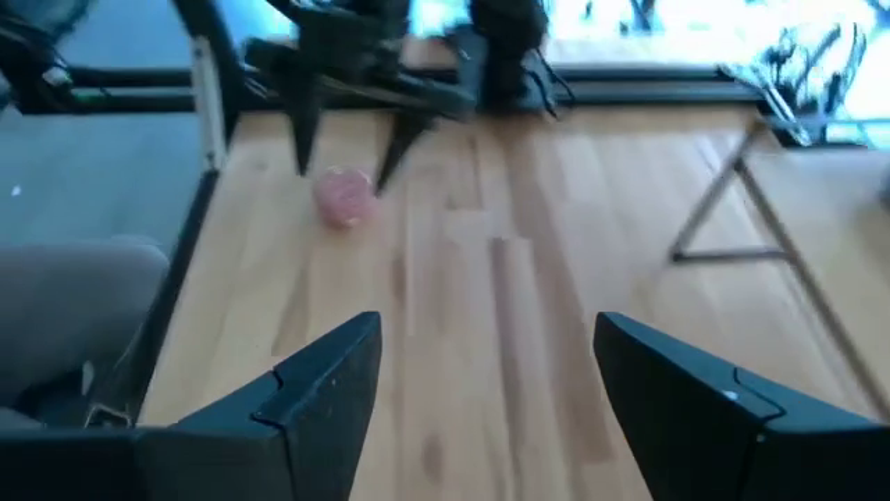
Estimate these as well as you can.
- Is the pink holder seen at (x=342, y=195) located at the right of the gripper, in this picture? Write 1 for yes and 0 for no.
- 0
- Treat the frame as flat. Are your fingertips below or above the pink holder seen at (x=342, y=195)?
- below
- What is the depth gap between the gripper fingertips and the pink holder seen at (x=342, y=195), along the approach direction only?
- 14.7 in
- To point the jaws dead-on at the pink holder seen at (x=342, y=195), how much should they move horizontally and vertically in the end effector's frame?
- 5.1 in to the left and 2.3 in down
